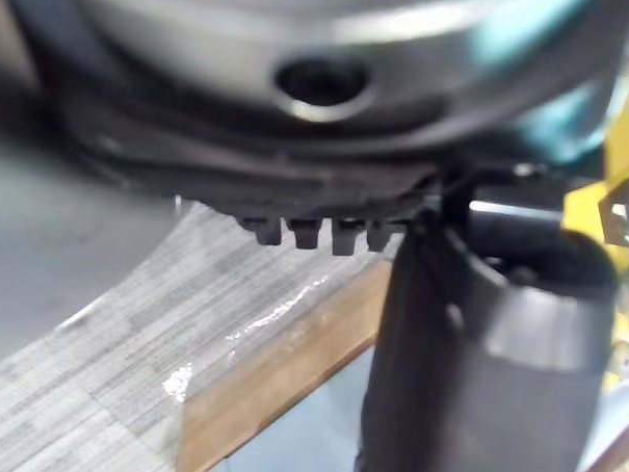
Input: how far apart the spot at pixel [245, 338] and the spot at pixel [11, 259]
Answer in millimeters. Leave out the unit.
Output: 753
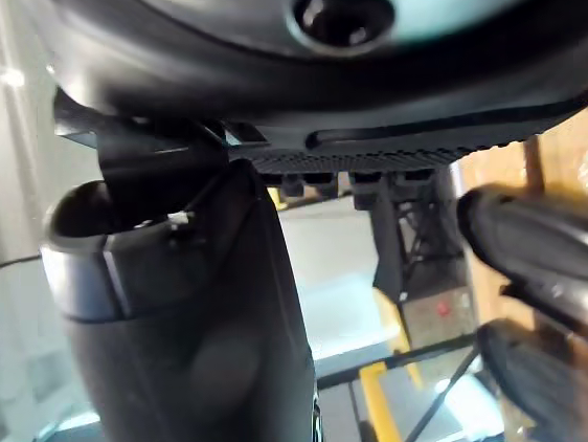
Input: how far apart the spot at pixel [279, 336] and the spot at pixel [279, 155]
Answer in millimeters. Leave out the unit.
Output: 41
